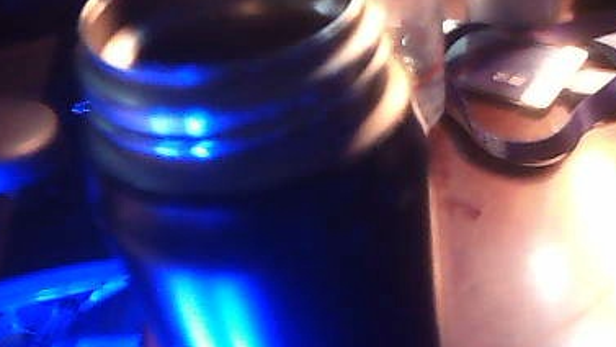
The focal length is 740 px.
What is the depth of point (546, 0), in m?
0.485
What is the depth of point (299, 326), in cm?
13.6
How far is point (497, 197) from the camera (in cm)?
38.8
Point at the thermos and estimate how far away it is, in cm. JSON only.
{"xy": [276, 287], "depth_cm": 12.8}
